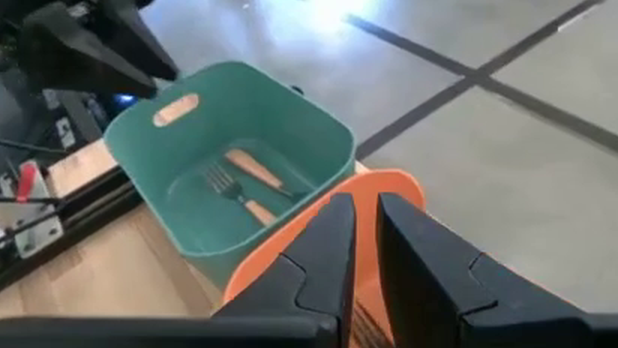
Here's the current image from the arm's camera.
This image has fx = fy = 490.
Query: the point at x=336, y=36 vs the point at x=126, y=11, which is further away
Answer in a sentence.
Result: That's the point at x=336, y=36.
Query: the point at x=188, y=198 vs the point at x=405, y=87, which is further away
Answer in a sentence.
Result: That's the point at x=405, y=87.
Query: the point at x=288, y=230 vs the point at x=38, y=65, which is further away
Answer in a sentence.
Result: That's the point at x=288, y=230.
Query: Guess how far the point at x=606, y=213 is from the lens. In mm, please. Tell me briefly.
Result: Around 1403mm.
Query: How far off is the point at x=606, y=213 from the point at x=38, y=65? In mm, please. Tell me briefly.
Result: Just about 1528mm.
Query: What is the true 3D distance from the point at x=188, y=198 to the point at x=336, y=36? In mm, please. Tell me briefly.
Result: Roughly 2083mm.
